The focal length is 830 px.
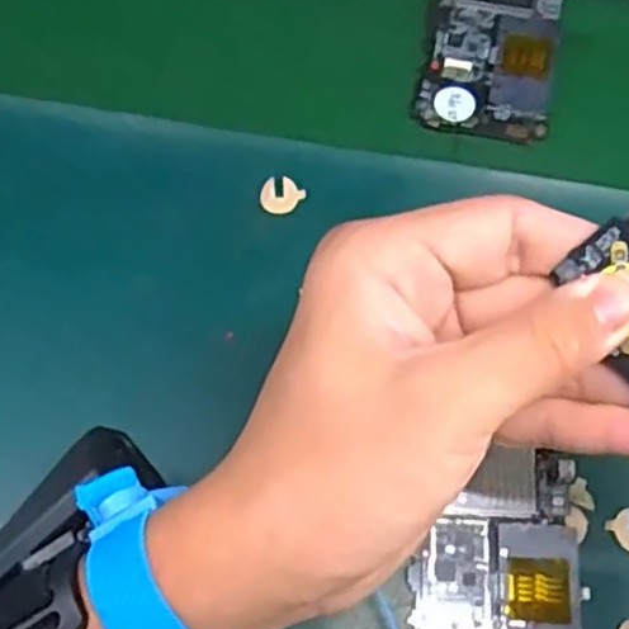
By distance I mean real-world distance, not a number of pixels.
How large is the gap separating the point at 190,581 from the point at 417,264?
10.5cm

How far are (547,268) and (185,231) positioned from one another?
0.20 metres

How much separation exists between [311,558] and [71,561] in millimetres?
76

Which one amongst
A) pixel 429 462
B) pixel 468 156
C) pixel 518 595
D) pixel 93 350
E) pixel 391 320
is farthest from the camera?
pixel 468 156

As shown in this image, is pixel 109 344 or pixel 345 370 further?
pixel 109 344

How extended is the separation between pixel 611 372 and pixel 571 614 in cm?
13.2

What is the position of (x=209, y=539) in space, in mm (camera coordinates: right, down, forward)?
(-28, 60, 218)

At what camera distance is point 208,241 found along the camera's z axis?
38.7 centimetres

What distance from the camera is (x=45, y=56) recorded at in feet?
1.41

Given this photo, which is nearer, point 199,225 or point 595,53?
point 199,225

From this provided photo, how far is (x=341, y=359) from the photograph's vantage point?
21.3cm

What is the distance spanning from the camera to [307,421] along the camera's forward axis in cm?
21.2

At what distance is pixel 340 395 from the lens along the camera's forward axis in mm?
209

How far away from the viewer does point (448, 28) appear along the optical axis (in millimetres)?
441

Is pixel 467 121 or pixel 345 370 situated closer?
pixel 345 370

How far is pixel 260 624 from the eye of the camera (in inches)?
9.01

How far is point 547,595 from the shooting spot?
317 mm

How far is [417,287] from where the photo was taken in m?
0.23

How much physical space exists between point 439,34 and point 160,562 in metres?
0.32

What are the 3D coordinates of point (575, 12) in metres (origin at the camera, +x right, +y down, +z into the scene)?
(0.134, -0.154, 0.442)

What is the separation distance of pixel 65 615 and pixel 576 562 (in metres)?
0.20

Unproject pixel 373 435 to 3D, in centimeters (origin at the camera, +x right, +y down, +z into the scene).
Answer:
(1.4, 3.0, 20.2)

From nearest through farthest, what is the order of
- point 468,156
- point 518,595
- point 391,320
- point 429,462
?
point 429,462
point 391,320
point 518,595
point 468,156
